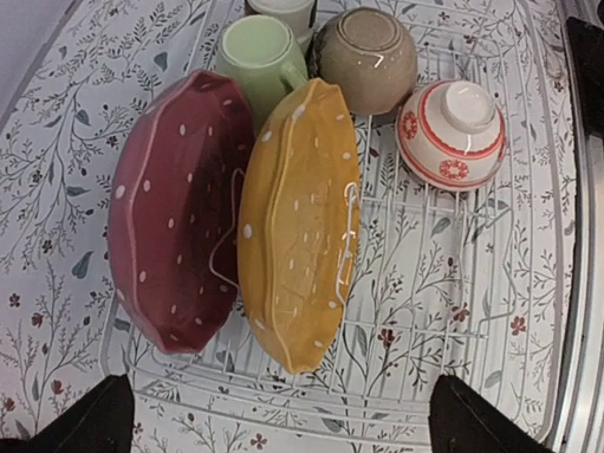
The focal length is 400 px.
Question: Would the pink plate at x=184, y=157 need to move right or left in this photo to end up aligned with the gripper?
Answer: right

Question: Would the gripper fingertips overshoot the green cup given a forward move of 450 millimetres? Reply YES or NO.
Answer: YES

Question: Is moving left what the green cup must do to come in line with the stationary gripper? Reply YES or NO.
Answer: NO

